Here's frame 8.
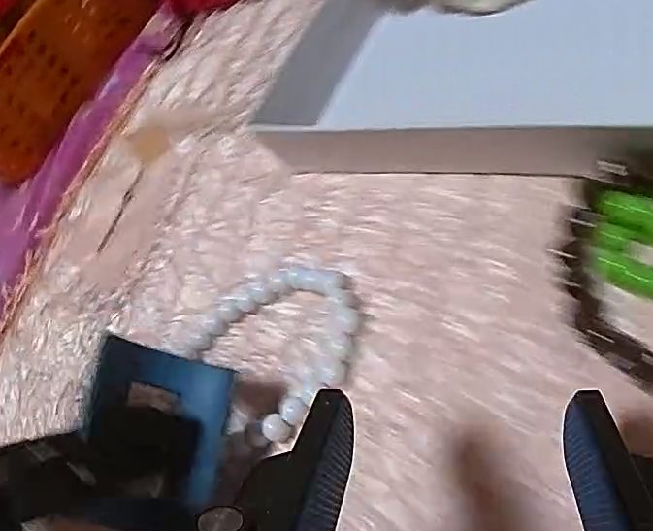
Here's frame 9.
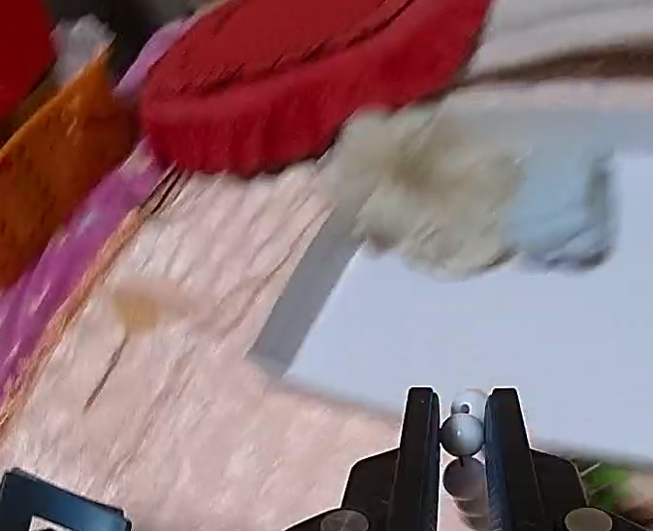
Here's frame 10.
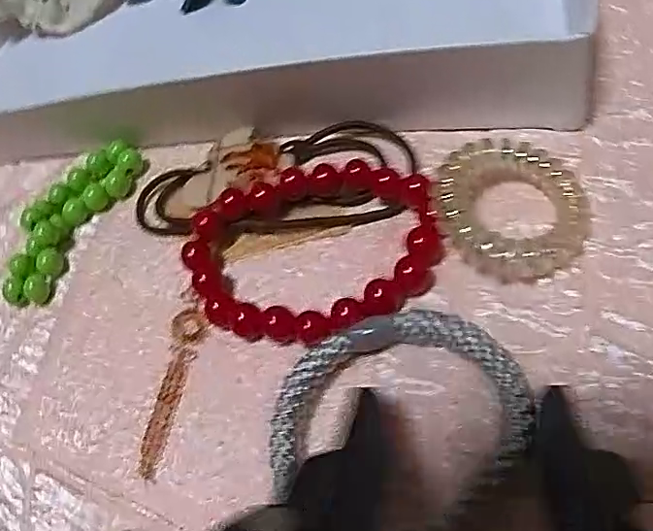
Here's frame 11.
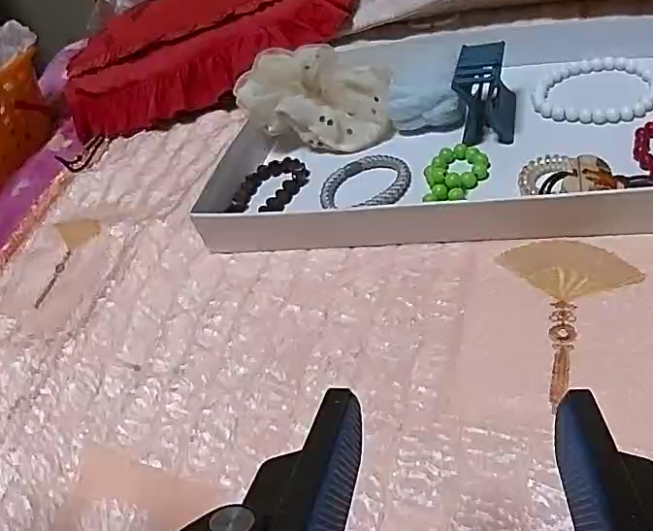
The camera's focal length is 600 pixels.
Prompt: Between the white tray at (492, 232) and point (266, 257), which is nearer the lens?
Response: The white tray at (492, 232) is the nearer one.

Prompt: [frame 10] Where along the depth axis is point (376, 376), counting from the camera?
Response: Depth: 13.8 centimetres.

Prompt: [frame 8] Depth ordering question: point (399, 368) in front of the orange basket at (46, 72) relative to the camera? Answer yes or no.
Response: yes

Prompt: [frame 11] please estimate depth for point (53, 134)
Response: Maybe 71.7 centimetres.

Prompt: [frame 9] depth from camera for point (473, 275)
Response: It's roughly 31.7 centimetres from the lens.

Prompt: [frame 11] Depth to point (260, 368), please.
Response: Approximately 30.3 centimetres.

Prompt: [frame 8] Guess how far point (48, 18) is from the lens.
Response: Depth: 53.2 centimetres.

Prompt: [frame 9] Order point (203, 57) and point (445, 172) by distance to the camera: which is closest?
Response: It looks like point (445, 172) is nearer.

